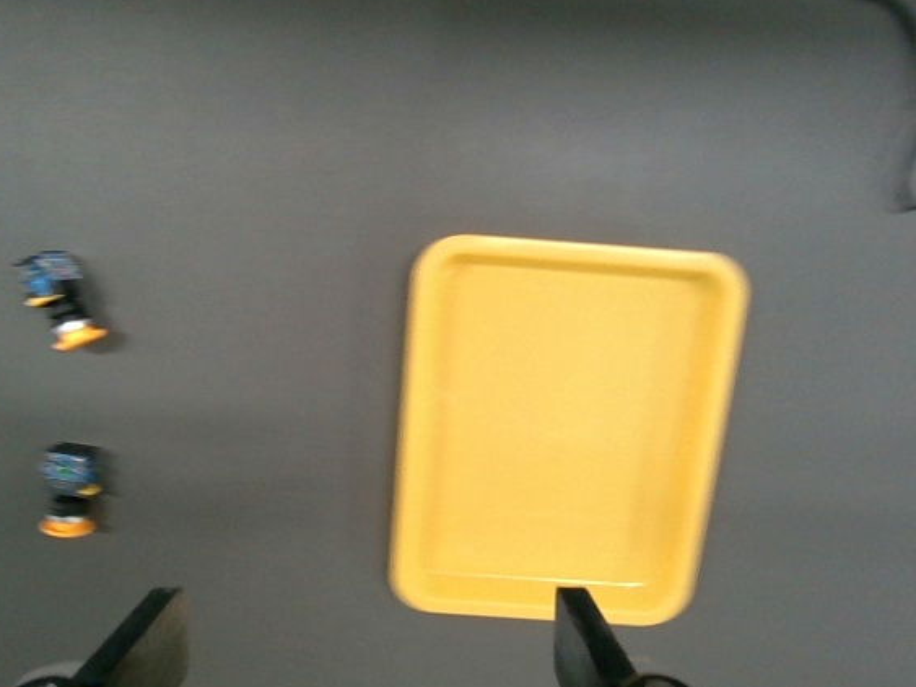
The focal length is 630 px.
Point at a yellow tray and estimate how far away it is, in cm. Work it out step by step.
Pixel: (570, 373)
Endpoints: (400, 420), (720, 443)
Size in the image = √((720 − 400)² + (443 − 420)²) = 321 px
True size ≈ 27.0 cm
Distance = focal length × true size ÷ size in the image = 630 × 27.0 ÷ 321 = 53.0 cm
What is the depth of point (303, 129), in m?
0.50
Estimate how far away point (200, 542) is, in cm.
58.9
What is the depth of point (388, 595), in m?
0.60
